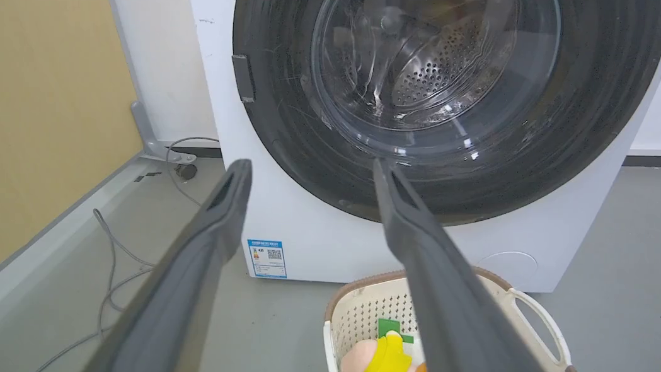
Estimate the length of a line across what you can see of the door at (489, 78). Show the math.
Physical span ~ 48.8 cm
Edge pixels: (236, 78), (651, 78)
Span in pixels = 651 - 236 = 415 px
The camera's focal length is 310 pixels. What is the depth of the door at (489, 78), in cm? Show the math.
Distance = focal length * physical span / span in pixels = 310 * 48.8 / 415 = 36.5 cm
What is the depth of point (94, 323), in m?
0.620
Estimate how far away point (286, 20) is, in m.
0.380
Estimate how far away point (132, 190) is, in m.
1.035
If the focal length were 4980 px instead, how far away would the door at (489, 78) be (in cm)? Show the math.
Distance = focal length * physical span / span in pixels = 4980 * 48.8 / 415 = 585.6 cm
